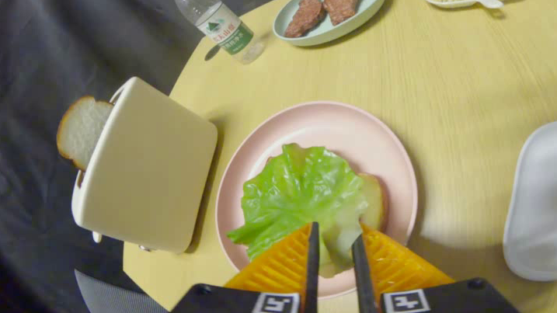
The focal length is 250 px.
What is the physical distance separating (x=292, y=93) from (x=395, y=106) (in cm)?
15.4

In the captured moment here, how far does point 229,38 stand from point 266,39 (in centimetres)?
10.3

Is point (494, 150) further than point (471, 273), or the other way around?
point (494, 150)

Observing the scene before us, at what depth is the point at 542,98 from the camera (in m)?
0.13

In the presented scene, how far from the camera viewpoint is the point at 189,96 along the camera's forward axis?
0.57 meters

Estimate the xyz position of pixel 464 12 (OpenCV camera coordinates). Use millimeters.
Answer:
(234, -214, 214)

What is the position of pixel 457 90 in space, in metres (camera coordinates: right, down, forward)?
(0.173, -0.071, 0.196)

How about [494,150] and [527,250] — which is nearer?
[527,250]

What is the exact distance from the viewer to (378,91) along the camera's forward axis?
0.841ft

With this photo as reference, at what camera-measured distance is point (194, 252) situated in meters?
0.34

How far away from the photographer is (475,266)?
13.4 cm

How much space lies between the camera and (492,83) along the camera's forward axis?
0.564 feet

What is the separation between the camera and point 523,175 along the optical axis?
124 mm

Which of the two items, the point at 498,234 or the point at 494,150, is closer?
the point at 498,234

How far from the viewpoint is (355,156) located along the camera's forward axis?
23.2 cm

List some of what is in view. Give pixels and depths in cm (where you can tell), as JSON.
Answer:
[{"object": "pink plate", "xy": [330, 127], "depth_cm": 25.9}, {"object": "round worktop", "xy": [454, 85], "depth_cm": 19.9}, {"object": "tilted bottle", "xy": [215, 22], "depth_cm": 36.9}, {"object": "toaster", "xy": [147, 170], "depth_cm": 29.1}, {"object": "bread slice", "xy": [80, 130]}, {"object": "leafy greens", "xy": [297, 197], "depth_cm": 20.3}]

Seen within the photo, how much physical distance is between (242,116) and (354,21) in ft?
0.76

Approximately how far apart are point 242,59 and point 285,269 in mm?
439
